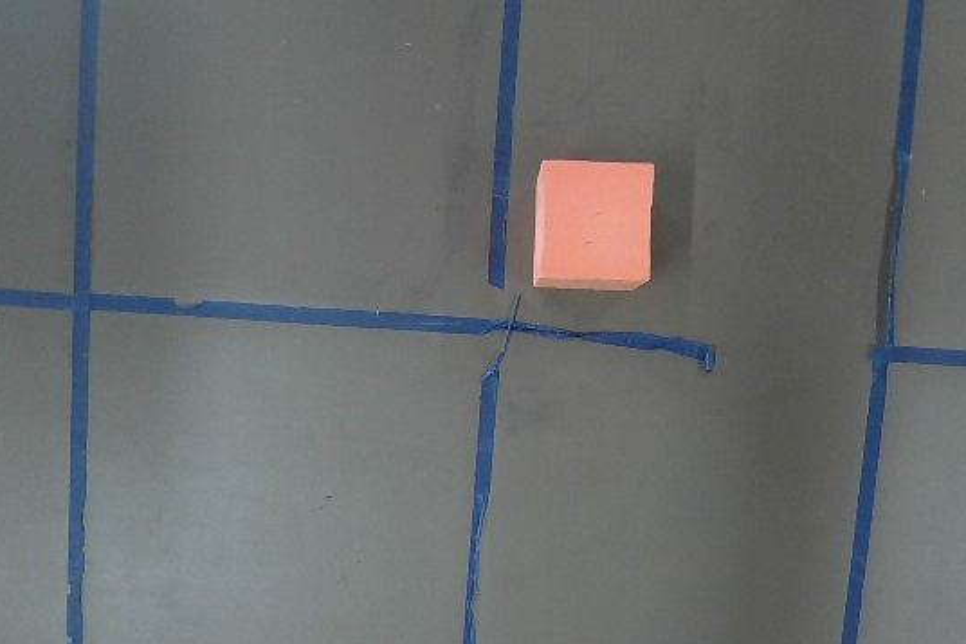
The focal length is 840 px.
The real width of the orange block at pixel (592, 206) is roughly 0.059 m.
